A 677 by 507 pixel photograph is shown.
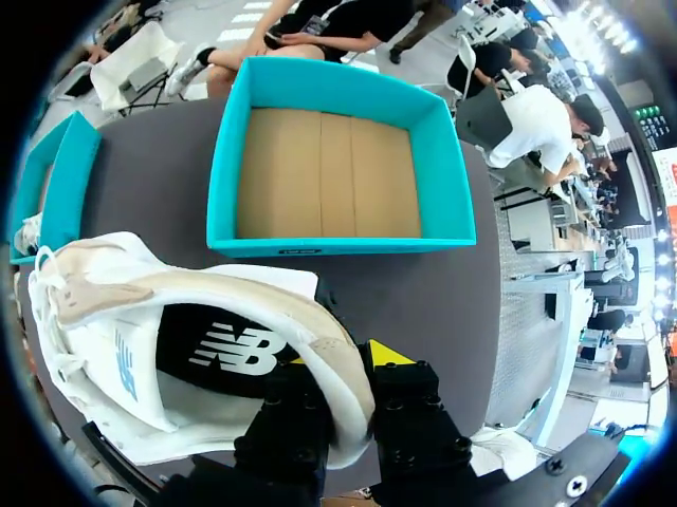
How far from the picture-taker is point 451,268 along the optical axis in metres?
0.480

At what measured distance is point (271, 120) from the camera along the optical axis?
0.342 metres

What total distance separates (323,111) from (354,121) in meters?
0.071

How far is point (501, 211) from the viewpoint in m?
1.814

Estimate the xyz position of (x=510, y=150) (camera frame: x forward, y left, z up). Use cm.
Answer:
(81.8, -79.1, 55.3)

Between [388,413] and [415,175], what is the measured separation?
46.8cm

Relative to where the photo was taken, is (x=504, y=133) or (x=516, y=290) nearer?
(x=504, y=133)

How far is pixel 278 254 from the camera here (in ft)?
1.007

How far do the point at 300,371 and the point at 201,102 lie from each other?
51.7 centimetres

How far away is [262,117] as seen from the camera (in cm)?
33.6

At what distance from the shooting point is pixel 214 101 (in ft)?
0.993

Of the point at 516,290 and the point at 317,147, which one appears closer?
the point at 317,147

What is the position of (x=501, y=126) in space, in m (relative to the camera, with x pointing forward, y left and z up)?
(0.721, -0.686, 0.620)

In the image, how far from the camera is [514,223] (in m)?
1.762

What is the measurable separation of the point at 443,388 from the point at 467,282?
276 millimetres

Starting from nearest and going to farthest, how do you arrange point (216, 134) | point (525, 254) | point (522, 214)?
point (216, 134)
point (522, 214)
point (525, 254)

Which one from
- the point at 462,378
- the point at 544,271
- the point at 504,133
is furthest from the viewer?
the point at 544,271

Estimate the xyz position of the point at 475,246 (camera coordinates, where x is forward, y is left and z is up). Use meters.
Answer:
(0.519, -0.317, 0.034)

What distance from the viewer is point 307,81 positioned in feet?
0.931

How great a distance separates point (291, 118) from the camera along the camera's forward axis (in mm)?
356

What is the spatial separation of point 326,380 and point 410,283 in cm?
38.5

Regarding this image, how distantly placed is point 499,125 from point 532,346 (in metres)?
2.751

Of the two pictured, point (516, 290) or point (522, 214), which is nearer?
point (516, 290)
